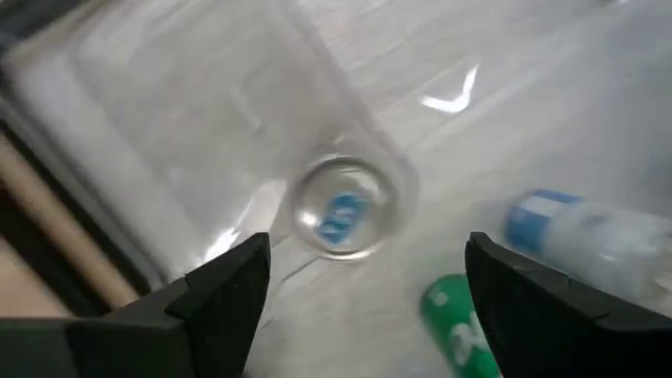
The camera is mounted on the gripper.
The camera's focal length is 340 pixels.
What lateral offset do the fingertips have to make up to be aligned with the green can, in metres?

right: 0.08

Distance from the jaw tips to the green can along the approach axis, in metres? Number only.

0.14

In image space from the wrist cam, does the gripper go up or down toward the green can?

down

